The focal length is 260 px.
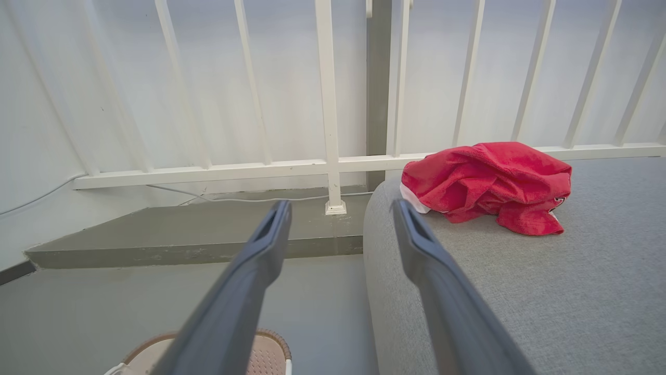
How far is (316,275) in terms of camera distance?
738 millimetres

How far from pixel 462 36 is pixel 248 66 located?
71.1 centimetres

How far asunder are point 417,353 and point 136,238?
91.9 centimetres

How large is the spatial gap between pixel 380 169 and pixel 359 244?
9.70 inches

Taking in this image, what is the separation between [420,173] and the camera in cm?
36.9

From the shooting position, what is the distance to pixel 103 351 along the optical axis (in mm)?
563

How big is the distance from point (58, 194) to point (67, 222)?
0.107 metres

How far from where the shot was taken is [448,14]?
0.816 m

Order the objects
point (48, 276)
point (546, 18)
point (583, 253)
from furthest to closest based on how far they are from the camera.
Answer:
point (48, 276)
point (546, 18)
point (583, 253)

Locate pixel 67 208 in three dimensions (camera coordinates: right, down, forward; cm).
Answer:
(-89.6, 7.5, 82.6)

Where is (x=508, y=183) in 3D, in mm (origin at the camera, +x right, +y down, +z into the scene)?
(204, -4, 290)

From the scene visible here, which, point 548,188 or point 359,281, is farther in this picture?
point 359,281

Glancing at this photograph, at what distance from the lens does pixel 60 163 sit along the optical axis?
2.542ft

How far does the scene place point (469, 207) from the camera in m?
0.315

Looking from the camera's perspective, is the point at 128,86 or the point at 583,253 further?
the point at 128,86

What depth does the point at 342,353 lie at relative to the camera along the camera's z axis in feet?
1.768

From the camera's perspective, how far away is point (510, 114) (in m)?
0.976

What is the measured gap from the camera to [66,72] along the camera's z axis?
2.358ft

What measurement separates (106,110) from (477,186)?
109.5 cm

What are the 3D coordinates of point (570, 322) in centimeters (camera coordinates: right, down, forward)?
(21.1, 12.0, 21.4)

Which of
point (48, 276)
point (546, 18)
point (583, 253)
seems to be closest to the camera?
point (583, 253)

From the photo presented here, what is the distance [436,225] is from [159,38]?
104.9 centimetres
